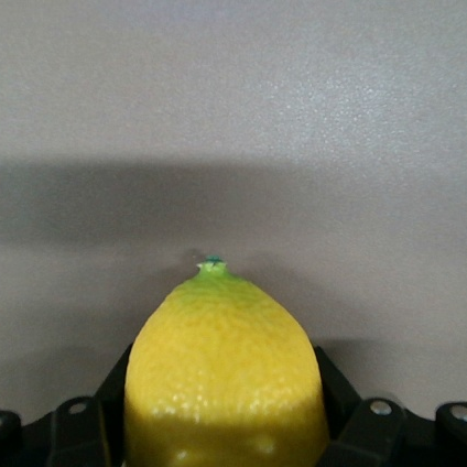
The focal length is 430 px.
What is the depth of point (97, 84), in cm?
14.5
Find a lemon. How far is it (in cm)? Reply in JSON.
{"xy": [224, 390], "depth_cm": 10.5}
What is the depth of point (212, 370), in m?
0.107
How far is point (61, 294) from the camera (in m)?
0.153
